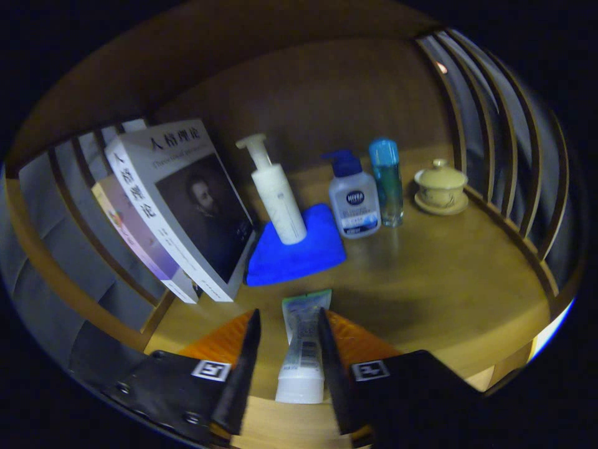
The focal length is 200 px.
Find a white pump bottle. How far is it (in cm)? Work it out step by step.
Location: (276, 196)
Opposite edges: (259, 195), (289, 182)
Size in the image = √((289 − 259)² + (195 − 182)²) = 33 px
Physical size ≈ 4.3 cm
Depth = focal length × physical size ÷ size in the image = 200 × 4.3 ÷ 33 = 26.1 cm
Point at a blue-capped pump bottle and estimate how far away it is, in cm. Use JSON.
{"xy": [352, 199], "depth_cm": 23.7}
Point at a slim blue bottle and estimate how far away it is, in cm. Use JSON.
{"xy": [387, 181], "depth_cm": 22.6}
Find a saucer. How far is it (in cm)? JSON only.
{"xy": [451, 210], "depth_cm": 22.7}
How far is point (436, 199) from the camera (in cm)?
23.4
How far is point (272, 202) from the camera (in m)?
0.259
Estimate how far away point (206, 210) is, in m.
0.239
